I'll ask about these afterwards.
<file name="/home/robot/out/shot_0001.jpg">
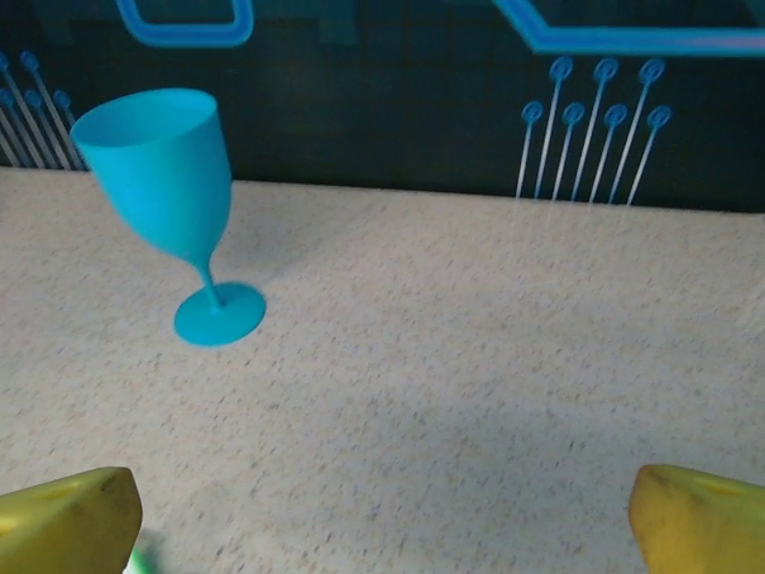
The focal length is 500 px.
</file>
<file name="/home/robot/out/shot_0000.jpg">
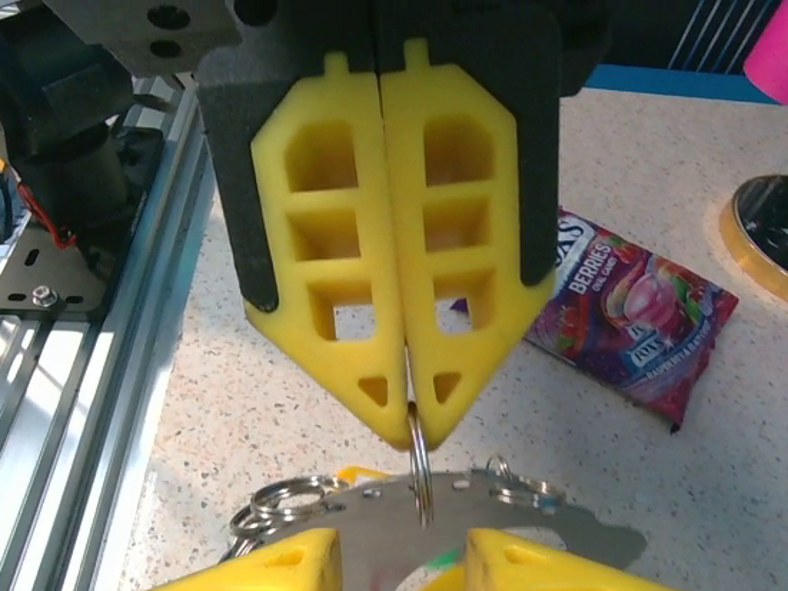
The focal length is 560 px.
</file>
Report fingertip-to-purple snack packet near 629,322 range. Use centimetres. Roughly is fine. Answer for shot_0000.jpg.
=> 31 cm
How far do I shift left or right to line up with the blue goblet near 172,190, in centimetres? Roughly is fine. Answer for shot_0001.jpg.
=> left 12 cm
